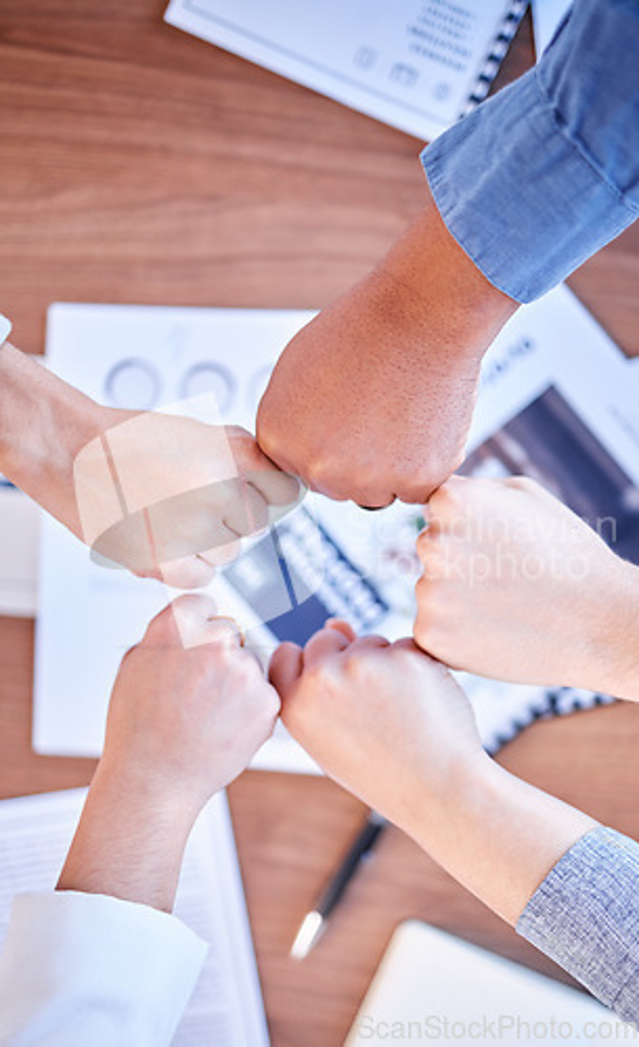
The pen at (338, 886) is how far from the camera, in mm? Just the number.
985
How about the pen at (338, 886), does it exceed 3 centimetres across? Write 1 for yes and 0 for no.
0
